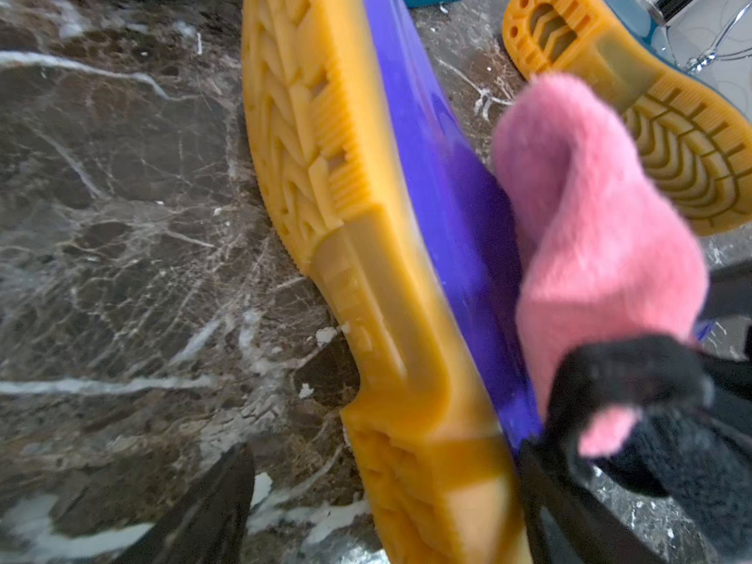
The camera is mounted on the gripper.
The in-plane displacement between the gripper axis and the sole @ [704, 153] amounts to 22.9cm to the right and 6.3cm up.
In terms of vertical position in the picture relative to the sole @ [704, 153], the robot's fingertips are further down.
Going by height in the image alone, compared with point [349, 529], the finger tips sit higher.
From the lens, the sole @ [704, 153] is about 22.3cm away.
